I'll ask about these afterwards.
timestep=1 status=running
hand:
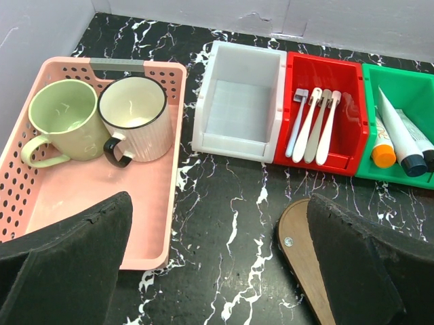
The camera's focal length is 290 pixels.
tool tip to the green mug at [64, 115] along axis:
24.0 cm
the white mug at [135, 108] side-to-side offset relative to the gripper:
left: 12.3 cm
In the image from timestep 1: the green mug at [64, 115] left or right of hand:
left
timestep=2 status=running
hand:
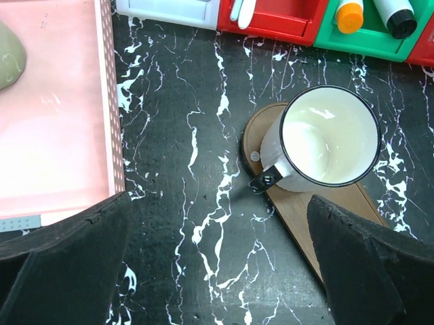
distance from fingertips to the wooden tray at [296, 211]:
20.0 cm
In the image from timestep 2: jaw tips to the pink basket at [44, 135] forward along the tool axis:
16.4 cm
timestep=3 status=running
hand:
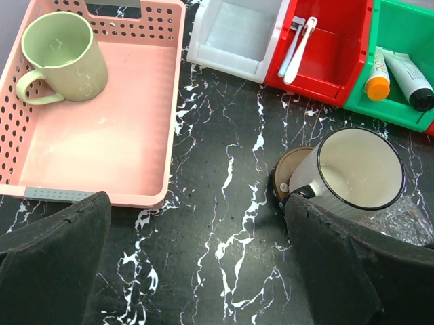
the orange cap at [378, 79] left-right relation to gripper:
right
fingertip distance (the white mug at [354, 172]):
24.4 cm
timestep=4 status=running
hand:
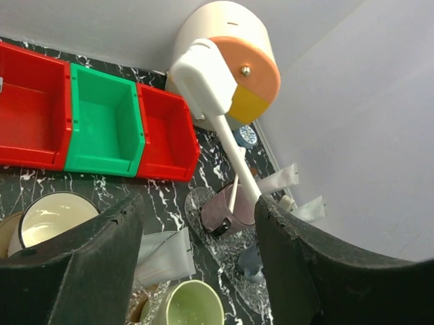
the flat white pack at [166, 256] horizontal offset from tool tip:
left: 3.8 cm
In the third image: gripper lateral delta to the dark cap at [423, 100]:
right: 30.1 cm
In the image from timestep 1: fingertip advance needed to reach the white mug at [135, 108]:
24.3 cm
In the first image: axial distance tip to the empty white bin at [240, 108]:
31.3 cm
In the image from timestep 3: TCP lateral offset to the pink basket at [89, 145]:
left: 15.5 cm
